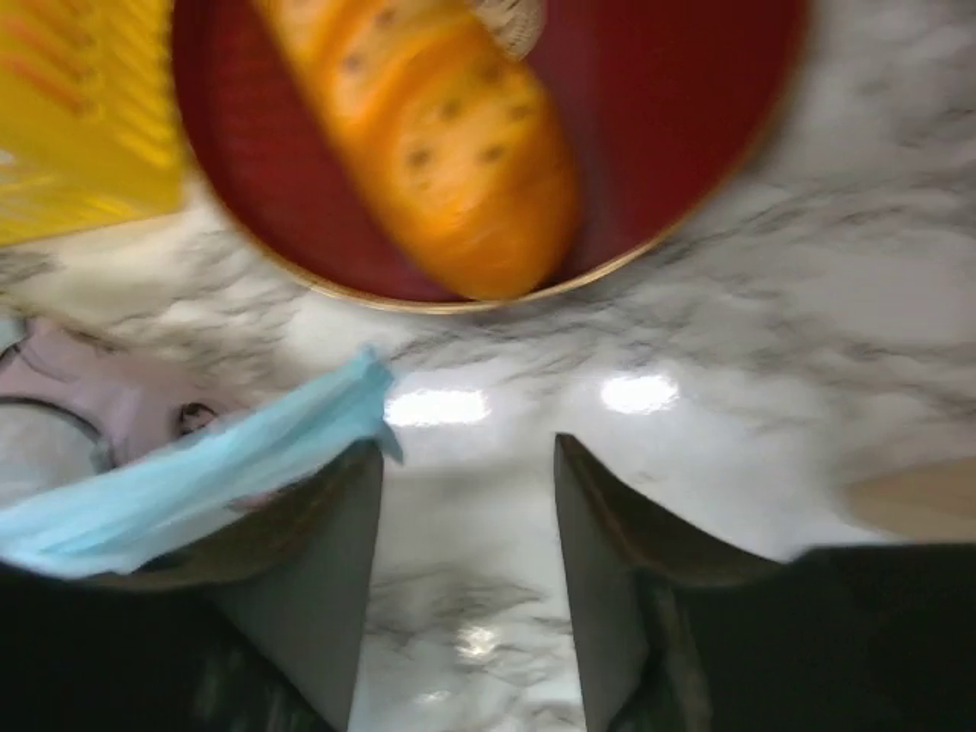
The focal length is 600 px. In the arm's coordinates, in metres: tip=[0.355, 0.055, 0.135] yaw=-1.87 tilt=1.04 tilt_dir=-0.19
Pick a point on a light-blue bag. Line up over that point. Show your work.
Light-blue bag: at (72, 525)
Where the gripper would land: (531, 454)
Gap right in the picture ≈ -0.090 m
Gap up in the picture ≈ -0.016 m
Picture right, in the arm's axes = (cos(yaw), sin(yaw)) = (cos(-1.87), sin(-1.87)) = (-0.295, -0.956)
Picture up, in the arm's axes = (-sin(yaw), cos(yaw)) = (0.956, -0.295)
Move = gap right × picture right + gap up × picture up = -0.090 × (-0.295, -0.956) + (-0.016) × (0.956, -0.295) = (0.011, 0.091) m
Target = tip + move = (0.355, 0.055) + (0.011, 0.091) = (0.366, 0.146) m
Distance to move = √(0.011² + 0.091²) = 0.092 m
Lined up before the move (within 0.02 m)? 0.092 ≥ 0.02, so no
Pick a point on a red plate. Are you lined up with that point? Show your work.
Red plate: at (668, 87)
Where the gripper would land: (531, 454)
Gap right in the picture ≈ 0.068 m
Gap up in the picture ≈ 0.162 m
Picture right, in the arm's axes = (cos(yaw), sin(yaw)) = (cos(-1.87), sin(-1.87)) = (-0.295, -0.956)
Picture up, in the arm's axes = (-sin(yaw), cos(yaw)) = (0.956, -0.295)
Move = gap right × picture right + gap up × picture up = 0.068 × (-0.295, -0.956) + 0.162 × (0.956, -0.295) = (0.135, -0.113) m
Target = tip + move = (0.355, 0.055) + (0.135, -0.113) = (0.490, -0.058) m
Distance to move = √(0.135² + (-0.113)²) = 0.176 m
Lined up (within 0.02 m)? 0.176 ≥ 0.02, so no
